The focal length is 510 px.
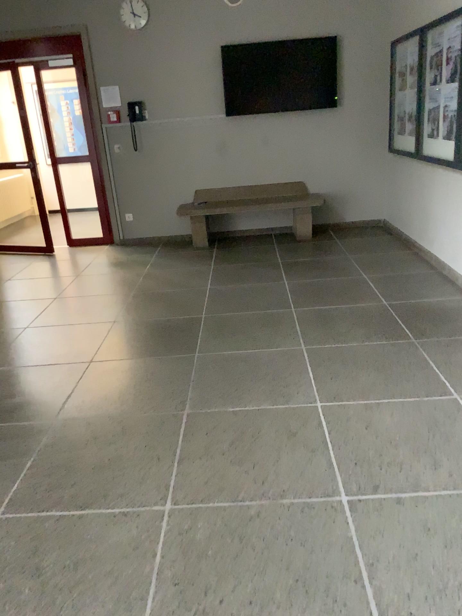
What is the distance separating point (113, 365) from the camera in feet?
10.6

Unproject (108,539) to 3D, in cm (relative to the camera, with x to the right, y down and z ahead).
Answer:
(-44, 87, 186)

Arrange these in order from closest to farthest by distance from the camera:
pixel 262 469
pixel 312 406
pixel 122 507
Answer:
pixel 122 507, pixel 262 469, pixel 312 406

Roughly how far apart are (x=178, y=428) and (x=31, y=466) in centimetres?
68

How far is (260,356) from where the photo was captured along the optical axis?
10.5 feet

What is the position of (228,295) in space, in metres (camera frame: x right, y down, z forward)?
(-0.01, -0.04, 4.30)

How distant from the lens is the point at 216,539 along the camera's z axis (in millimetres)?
1818

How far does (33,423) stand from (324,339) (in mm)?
1824

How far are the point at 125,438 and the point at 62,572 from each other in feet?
2.53

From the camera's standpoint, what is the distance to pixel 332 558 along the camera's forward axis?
171 centimetres

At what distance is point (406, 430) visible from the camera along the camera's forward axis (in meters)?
2.33

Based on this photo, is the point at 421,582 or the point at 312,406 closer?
the point at 421,582

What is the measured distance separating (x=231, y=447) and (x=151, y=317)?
5.99 feet

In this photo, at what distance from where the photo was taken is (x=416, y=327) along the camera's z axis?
11.1 ft

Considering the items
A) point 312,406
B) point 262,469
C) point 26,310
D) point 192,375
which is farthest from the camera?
point 26,310

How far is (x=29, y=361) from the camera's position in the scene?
339cm

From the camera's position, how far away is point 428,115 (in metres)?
4.48

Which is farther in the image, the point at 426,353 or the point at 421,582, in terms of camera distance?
the point at 426,353

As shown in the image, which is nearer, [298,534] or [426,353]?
[298,534]

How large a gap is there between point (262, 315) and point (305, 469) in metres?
1.80

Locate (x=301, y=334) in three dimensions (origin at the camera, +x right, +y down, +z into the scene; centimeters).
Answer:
(48, 22, 345)

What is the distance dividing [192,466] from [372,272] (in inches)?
116

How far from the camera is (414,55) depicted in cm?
462
